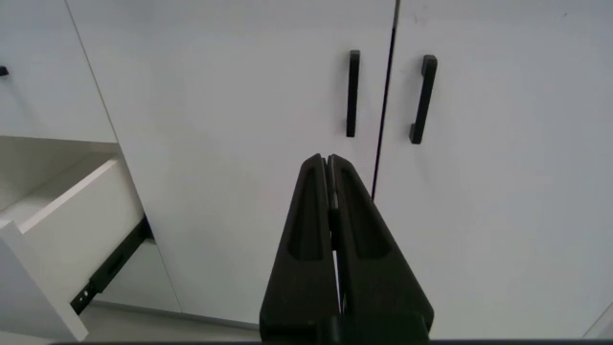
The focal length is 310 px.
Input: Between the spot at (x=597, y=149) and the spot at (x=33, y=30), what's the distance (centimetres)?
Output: 75.7cm
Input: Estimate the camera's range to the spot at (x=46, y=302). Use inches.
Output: 15.8in
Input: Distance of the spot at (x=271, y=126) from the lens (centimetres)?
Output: 44.6cm
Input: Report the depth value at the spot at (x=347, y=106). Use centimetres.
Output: 42.0cm
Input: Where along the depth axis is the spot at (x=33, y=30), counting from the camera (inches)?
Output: 16.2in
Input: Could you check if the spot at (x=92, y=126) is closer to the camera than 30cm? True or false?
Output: false
